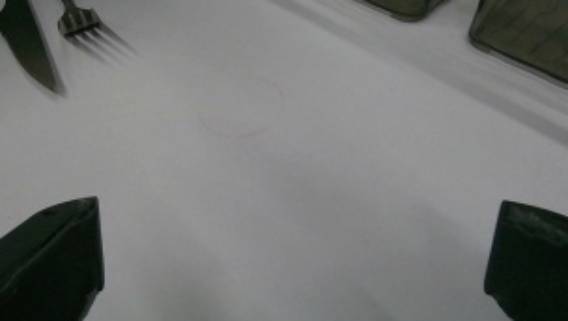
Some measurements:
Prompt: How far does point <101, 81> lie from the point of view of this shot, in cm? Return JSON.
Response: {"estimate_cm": 20.0}

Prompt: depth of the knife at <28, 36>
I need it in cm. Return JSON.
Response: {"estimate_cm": 22.8}

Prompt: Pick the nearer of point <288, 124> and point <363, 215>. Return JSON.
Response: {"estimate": "point <363, 215>"}

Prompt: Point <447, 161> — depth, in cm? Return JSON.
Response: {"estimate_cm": 15.8}

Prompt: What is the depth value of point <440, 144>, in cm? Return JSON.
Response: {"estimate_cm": 16.4}

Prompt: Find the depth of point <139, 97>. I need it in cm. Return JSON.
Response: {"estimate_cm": 19.1}

